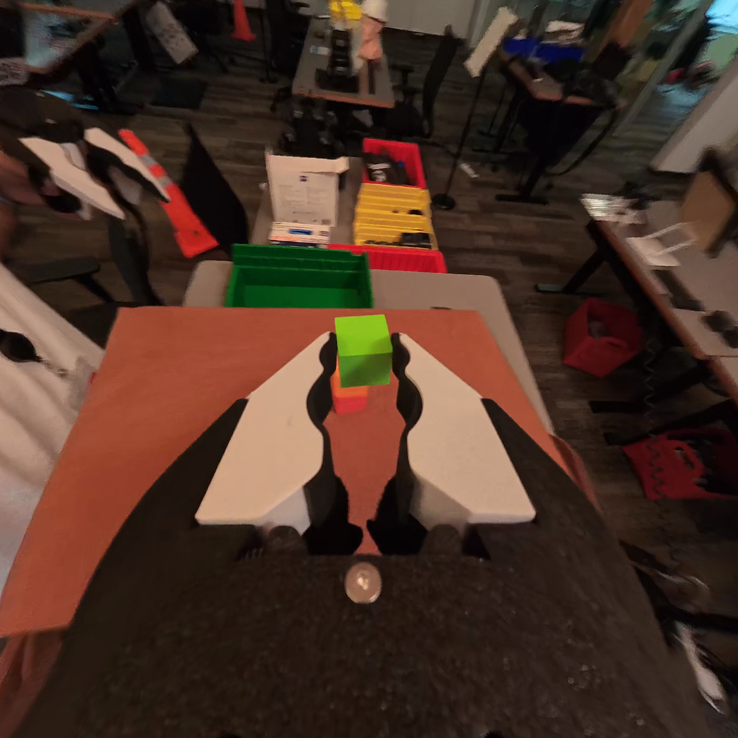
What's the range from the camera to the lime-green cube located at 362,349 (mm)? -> Roughly 139 millimetres
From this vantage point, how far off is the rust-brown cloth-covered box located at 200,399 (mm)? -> Roughly 249 millimetres
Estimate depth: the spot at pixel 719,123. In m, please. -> Roughly 3.402 metres
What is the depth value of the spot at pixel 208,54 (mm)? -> Roughly 4224 millimetres
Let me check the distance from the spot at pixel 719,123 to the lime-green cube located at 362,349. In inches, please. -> Roughly 225.1 inches
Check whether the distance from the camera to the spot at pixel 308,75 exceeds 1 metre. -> Yes
